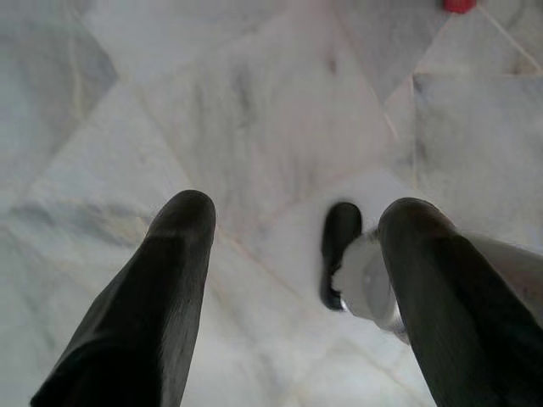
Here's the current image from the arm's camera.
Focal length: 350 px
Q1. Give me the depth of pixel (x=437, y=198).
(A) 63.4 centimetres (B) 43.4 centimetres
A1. (A)

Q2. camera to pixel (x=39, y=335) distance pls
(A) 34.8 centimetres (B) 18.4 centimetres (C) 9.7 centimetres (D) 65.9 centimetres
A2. (D)

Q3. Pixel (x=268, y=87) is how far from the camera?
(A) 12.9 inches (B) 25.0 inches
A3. (B)

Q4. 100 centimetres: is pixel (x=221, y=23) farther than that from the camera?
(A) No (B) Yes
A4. (A)

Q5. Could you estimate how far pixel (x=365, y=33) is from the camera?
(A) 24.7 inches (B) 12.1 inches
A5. (A)

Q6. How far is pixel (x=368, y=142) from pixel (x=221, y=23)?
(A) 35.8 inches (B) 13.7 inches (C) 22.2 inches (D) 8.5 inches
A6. (B)

